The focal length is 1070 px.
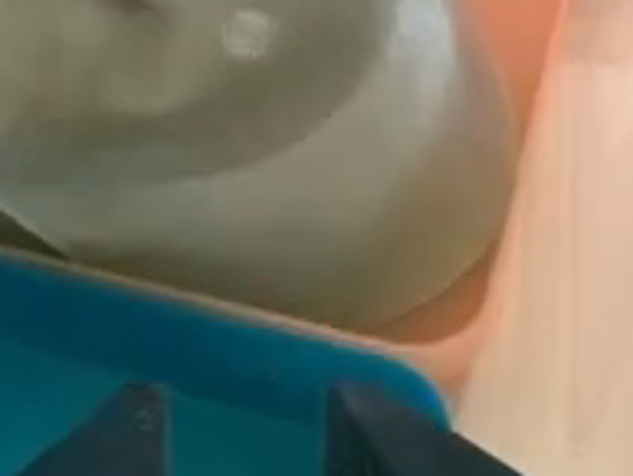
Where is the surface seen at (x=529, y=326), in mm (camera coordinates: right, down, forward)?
(59, 25, 317)

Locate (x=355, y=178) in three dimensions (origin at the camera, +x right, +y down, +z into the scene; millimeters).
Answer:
(9, -15, 282)

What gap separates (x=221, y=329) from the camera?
278mm

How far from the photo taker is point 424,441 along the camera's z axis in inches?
3.57

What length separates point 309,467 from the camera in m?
0.310

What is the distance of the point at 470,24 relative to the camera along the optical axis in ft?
1.129

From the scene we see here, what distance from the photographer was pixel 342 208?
0.285m

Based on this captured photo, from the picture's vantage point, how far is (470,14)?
0.356 metres

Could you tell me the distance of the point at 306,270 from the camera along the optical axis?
29.5 cm

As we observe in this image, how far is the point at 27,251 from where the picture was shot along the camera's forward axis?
28.9 cm

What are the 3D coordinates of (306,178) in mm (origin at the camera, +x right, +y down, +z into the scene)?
(-4, -15, 274)

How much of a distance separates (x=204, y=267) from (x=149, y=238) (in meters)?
0.019

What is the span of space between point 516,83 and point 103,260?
14.7 centimetres

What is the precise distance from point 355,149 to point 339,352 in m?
0.052

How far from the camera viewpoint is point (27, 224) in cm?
27.2

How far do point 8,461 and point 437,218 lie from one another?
15.1 centimetres

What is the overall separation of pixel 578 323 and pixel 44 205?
15.4 centimetres

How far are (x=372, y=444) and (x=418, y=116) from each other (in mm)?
206
